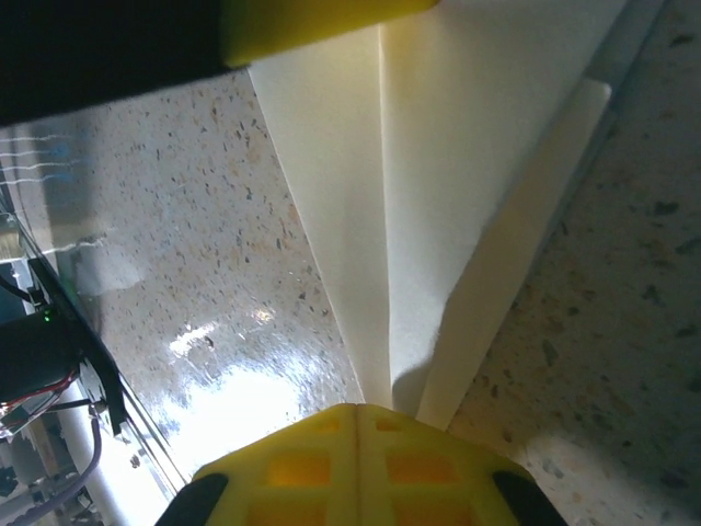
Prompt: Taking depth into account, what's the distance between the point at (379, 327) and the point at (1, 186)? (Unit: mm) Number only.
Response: 557

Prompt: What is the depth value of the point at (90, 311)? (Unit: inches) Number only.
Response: 12.5

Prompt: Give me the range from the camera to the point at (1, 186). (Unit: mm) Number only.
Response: 474

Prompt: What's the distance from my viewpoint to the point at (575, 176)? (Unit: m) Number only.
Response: 0.060

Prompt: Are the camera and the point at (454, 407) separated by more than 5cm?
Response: yes

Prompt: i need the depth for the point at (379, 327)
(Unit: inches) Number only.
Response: 3.9

